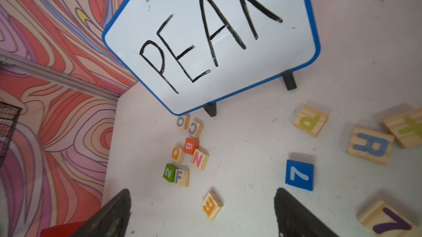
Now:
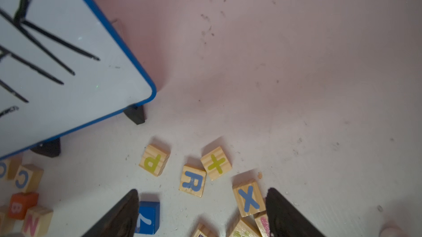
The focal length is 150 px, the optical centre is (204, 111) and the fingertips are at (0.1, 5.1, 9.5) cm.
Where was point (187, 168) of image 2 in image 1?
[360, 129]
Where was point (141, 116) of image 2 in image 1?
[294, 82]
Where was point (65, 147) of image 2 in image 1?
[219, 110]
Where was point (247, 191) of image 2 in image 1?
out of view
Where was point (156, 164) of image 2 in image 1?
[315, 123]
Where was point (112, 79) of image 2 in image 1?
[284, 41]
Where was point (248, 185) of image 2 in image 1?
out of view
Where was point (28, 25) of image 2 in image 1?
out of view
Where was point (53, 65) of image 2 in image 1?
[247, 31]
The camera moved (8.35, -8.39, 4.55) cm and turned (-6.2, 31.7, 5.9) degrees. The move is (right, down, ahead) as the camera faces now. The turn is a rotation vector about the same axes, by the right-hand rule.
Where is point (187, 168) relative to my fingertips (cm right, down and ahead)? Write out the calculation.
Same point in image 1: (360, 129)
Lens distortion: small
With the camera's turn undone = (360, 129) rotated by (6.2, -31.7, -5.9) degrees = (242, 102)
Parallax in y = 102 − 168 = -66 px
Pixels from centre = 102 − 111 = -9 px
Depth = (focal length × move down − pixels from centre × move ahead) / parallax = (150 × (-8.39) − (-9) × 4.55) / (-66) = (-1258.5 − (-40.95)) / (-66) = -1217.55 / (-66) = 18.4 cm
Right of the camera ≈ -2.2 cm
Down from the camera ≈ 6.5 cm
From the fingertips = (right, down, depth) − fingertips = (-2.2, 6.5, 18.4) − (0.1, 5.1, 9.5) = (-2.3, 1.4, 8.9) cm
Between the fingers? no
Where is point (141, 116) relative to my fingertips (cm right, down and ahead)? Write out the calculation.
Same point in image 1: (294, 82)
Lens distortion: small
With the camera's turn undone = (294, 82) rotated by (6.2, -31.7, -5.9) degrees = (199, 66)
Parallax in x = 199 − 141 = 58 px
Pixels from centre = 199 − 204 = -5 px
Depth = (focal length × move right − pixels from centre × move ahead) / parallax = (150 × 8.35 − (-5) × 4.55) / 58 = (1252.5 − (-22.75)) / 58 = 1275.25 / 58 = 22.0 cm
Right of the camera = (x − centre x) × depth / focal length = (141 − 204) × 22.0 / 150 = -9.2 cm
Down from the camera = (y − centre y) × depth / focal length = (116 − 111) × 22.0 / 150 = 0.7 cm
From the fingertips = (right, down, depth) − fingertips = (-9.2, 0.7, 22.0) − (0.1, 5.1, 9.5) = (-9.3, -4.4, 12.5) cm
Between the fingers? no
